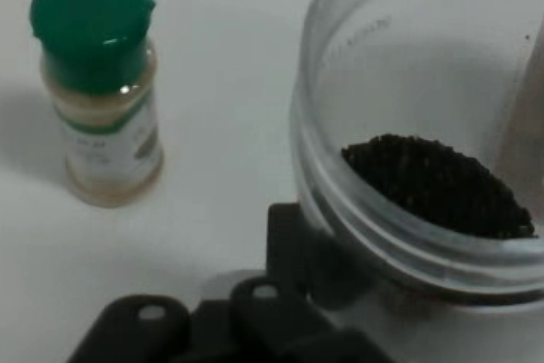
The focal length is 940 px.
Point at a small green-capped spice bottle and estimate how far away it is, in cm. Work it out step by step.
Location: (92, 11)
Edge pixels: (47, 88), (152, 82)
Span in the image = sqrt((152 - 47)**2 + (88 - 82)**2) = 105 px
Real span ~ 3.3 cm
Distance from the camera = focal length * real span / span in the image = 940 * 3.3 / 105 = 29.5 cm
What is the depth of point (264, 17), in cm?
41.9
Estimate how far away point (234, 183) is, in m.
0.378
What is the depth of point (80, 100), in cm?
30.7
